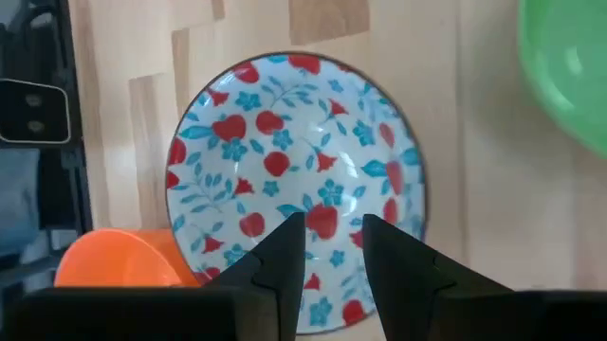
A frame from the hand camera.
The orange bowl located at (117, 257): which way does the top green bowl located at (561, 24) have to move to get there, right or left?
left

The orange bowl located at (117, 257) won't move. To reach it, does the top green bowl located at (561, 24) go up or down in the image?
down

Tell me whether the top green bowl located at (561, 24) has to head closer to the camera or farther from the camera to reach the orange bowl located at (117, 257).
farther

